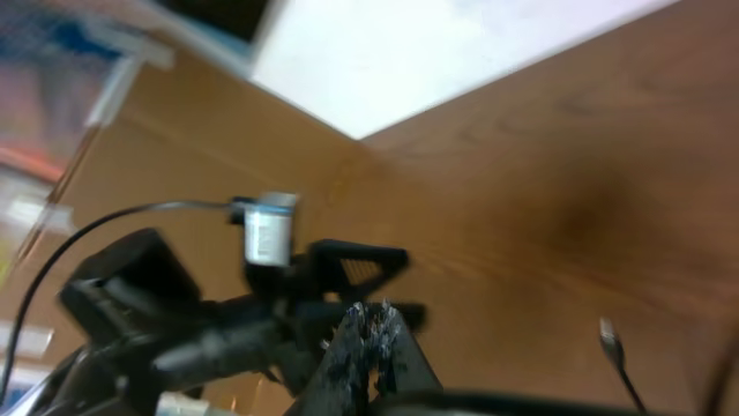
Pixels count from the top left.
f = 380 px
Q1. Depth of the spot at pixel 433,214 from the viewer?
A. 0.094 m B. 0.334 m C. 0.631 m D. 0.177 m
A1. C

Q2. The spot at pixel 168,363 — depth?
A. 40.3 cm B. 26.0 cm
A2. B

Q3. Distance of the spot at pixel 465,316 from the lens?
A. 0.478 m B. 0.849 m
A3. A

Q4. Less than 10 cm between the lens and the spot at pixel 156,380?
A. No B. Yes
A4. A

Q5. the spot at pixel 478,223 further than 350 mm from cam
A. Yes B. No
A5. A

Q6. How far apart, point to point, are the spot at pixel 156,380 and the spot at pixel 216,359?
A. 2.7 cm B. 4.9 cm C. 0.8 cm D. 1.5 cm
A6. B

